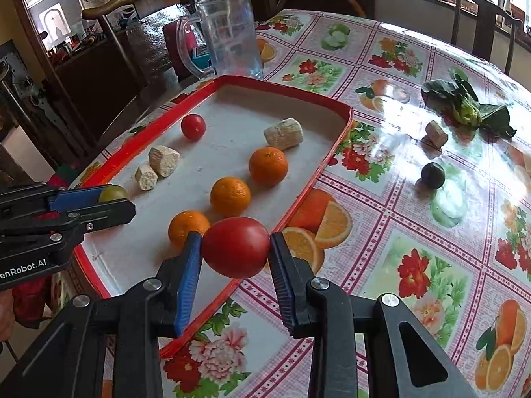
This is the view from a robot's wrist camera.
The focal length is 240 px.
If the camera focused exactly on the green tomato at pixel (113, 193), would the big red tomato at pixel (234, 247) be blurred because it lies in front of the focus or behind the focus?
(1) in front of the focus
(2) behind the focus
1
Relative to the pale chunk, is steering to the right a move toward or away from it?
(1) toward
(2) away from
1
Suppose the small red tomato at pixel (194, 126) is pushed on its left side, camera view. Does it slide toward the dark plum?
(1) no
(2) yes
2
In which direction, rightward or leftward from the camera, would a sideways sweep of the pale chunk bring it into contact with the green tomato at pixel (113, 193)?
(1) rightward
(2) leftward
2
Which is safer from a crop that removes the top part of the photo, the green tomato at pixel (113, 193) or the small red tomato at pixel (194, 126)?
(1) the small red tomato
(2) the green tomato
2
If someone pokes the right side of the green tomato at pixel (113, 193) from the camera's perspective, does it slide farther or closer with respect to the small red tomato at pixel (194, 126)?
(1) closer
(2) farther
2
